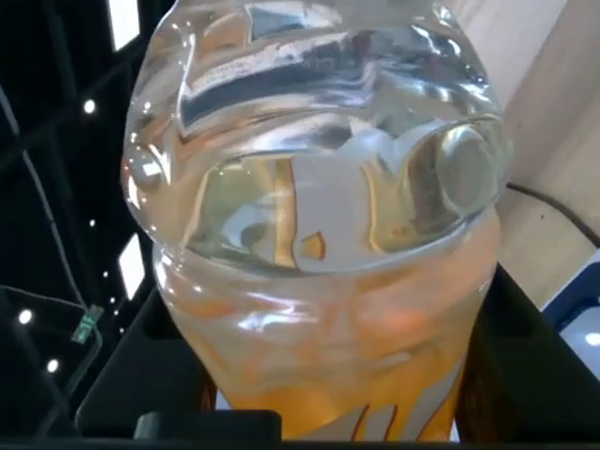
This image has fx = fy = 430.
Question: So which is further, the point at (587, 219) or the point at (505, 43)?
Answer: Farther: the point at (505, 43)

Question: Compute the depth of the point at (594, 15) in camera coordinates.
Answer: 0.382 meters from the camera.

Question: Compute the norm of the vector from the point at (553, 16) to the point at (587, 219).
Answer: ~0.196 meters

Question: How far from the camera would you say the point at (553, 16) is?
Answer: 0.389 meters.

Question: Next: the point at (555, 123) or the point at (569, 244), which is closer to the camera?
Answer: The point at (569, 244), I think.

